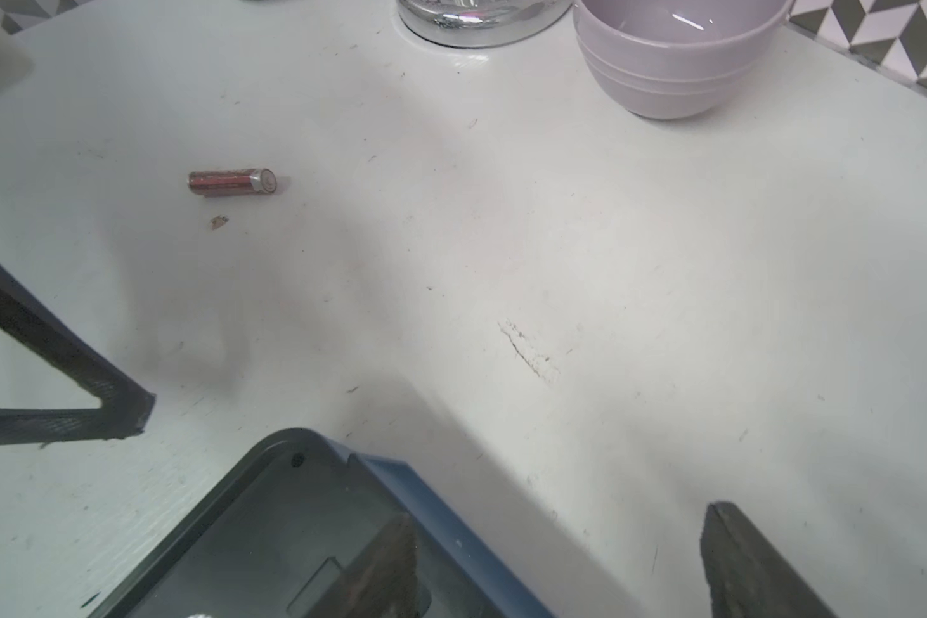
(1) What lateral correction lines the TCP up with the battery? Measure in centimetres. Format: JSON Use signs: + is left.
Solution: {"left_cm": 18.5}
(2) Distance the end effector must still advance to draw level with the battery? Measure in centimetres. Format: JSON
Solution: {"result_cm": 20.7}
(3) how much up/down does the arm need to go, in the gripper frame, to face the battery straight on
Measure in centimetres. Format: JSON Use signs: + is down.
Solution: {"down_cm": -2.2}
